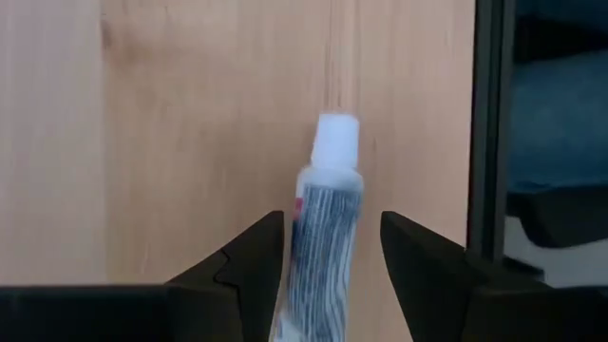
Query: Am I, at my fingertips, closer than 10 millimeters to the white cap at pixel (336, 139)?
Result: No.
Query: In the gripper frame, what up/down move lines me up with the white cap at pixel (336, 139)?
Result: Up by 27 millimeters.
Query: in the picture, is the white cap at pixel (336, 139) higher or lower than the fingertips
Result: Higher.
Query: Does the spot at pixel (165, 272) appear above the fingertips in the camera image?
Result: No.
